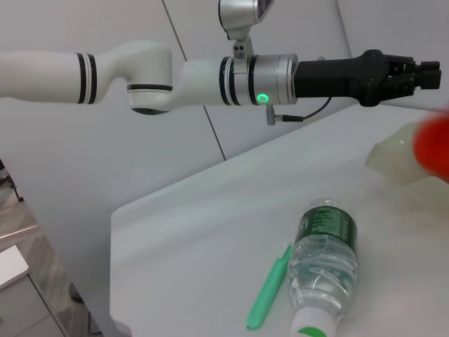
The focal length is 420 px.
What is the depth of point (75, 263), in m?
0.906
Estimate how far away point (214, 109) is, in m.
0.906
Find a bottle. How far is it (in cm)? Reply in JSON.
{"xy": [321, 274], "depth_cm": 35.2}
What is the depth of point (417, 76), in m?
0.444
